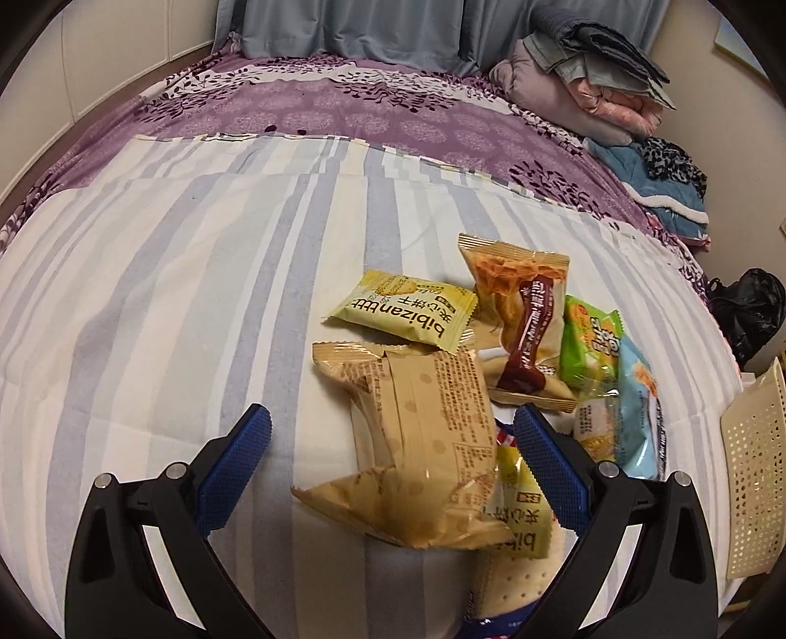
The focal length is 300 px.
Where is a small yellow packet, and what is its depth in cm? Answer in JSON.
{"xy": [427, 311], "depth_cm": 14.9}
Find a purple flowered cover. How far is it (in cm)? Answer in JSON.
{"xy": [454, 121], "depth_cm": 58.3}
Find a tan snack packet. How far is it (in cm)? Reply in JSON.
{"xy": [517, 325], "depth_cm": 14.9}
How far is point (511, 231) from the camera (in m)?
0.265
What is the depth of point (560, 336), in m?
0.152
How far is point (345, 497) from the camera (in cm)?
9.0
